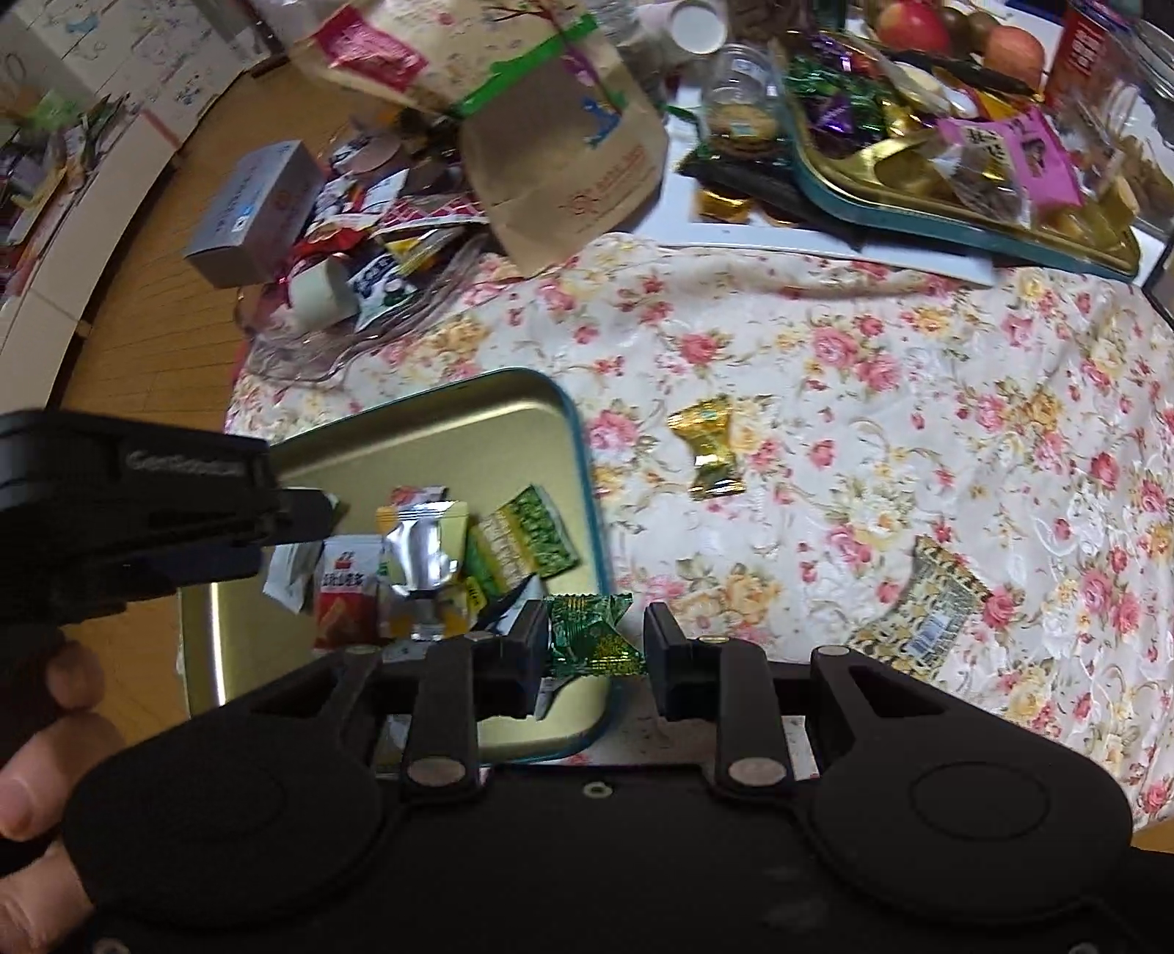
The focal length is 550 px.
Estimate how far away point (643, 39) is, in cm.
29.5
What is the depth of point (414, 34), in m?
0.213
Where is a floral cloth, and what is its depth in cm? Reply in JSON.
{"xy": [880, 382], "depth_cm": 27.3}
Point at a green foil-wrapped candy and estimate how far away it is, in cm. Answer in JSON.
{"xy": [593, 635], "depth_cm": 14.0}
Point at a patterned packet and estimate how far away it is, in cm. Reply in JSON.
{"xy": [928, 613], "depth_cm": 22.1}
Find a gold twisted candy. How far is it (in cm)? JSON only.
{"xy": [708, 452], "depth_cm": 27.2}
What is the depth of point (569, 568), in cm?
27.7
